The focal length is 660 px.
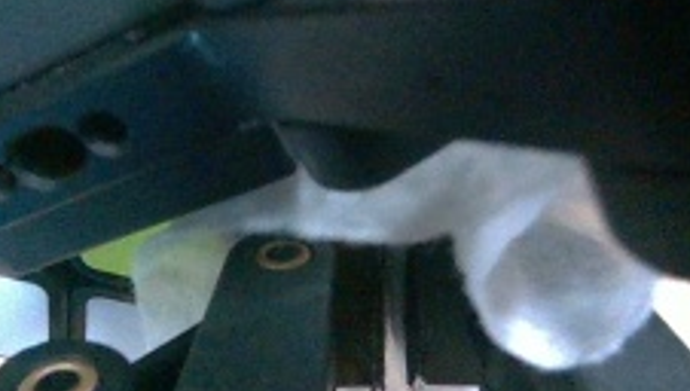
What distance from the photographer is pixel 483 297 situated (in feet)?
0.274

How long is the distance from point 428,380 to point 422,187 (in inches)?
1.06

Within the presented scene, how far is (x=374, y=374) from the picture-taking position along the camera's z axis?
0.314ft

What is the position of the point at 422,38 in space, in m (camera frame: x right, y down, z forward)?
(0.004, -0.009, 0.036)

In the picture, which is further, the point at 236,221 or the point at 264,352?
the point at 236,221

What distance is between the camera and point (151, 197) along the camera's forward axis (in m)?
0.057

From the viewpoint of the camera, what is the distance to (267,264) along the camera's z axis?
3.36 inches

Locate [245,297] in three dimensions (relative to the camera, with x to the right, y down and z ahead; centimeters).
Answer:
(-1.2, 1.2, 7.8)

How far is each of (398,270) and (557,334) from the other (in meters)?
0.030

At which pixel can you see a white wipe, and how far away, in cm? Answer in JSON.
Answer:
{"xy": [535, 258], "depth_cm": 8.2}

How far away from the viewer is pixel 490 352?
0.087 metres

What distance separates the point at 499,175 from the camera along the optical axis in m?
0.089

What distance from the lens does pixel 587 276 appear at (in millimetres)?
79

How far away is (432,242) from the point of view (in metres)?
0.092

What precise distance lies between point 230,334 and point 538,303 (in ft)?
0.113

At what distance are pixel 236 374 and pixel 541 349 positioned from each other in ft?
0.105
